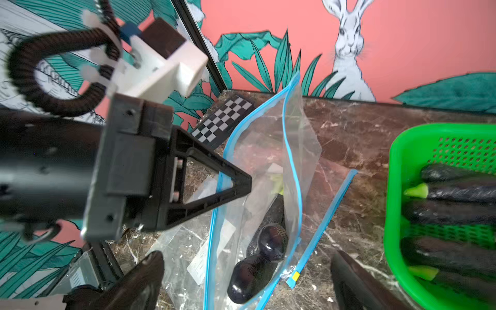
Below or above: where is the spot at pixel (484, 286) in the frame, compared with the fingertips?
below
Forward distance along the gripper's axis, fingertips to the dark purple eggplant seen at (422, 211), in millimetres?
about 155 millimetres
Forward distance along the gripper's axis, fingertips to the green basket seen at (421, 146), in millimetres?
about 223 millimetres
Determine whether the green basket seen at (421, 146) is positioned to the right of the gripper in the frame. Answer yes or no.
yes
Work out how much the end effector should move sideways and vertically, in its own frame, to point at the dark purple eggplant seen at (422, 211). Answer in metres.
0.28 metres to the right; 0.11 metres down
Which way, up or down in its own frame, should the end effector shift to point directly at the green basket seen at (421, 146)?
down
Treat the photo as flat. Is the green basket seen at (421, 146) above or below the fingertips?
above
